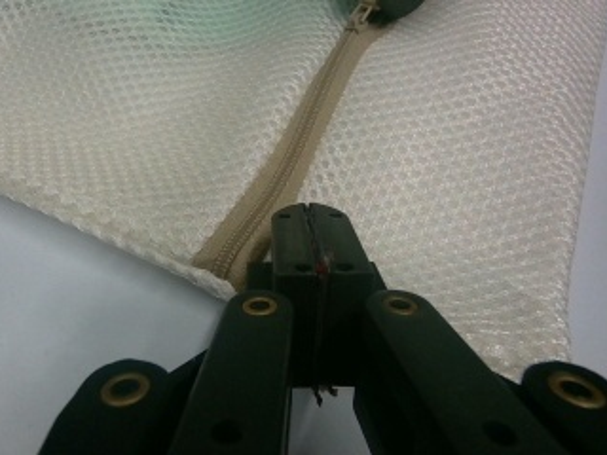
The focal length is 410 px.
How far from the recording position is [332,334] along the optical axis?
3.03 inches

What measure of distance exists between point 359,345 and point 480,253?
0.043 m

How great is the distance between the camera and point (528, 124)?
126mm

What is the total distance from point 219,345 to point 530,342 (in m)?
0.066

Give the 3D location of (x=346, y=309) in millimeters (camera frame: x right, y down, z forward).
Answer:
(8, 15, 76)

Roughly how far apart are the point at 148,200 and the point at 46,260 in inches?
1.53

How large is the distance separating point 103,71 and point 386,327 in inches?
5.16

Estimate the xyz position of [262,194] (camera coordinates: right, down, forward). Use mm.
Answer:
(-11, -8, 104)

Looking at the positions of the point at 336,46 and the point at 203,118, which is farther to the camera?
the point at 336,46

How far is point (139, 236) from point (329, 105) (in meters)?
0.068

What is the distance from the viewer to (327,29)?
0.152m

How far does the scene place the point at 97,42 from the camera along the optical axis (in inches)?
5.59

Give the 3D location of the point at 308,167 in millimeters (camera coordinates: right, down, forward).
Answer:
(1, -16, 112)

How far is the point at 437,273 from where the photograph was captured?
9.7cm

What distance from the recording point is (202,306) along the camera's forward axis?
10.3cm

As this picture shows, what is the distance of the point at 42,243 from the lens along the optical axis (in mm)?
115

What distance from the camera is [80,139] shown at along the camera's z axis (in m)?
0.121

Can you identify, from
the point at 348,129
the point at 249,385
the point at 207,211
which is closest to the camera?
the point at 249,385

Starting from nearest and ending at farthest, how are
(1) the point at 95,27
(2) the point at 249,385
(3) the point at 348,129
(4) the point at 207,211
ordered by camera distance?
(2) the point at 249,385
(4) the point at 207,211
(3) the point at 348,129
(1) the point at 95,27

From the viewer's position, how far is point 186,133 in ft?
0.402

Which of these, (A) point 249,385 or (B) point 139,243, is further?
(B) point 139,243

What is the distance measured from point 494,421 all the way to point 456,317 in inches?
1.67

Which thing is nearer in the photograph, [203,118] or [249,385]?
[249,385]
